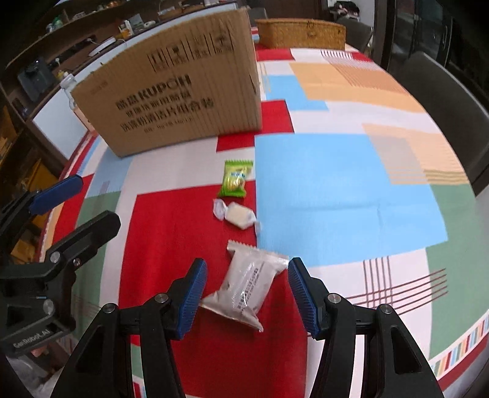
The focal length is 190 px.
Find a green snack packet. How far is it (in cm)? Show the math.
Location: (237, 170)
Opposite edges: (223, 176), (245, 180)
Span in the image = √((245 − 223)² + (180 − 176)²) = 22 px
Real span ≈ 2.2 cm
Distance = focal length × real span / span in the image = 190 × 2.2 / 22 = 19.0 cm
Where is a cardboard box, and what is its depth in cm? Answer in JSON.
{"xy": [187, 83], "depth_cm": 15.1}
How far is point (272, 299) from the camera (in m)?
0.135
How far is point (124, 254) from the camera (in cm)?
17.5
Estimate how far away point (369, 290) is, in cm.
12.3
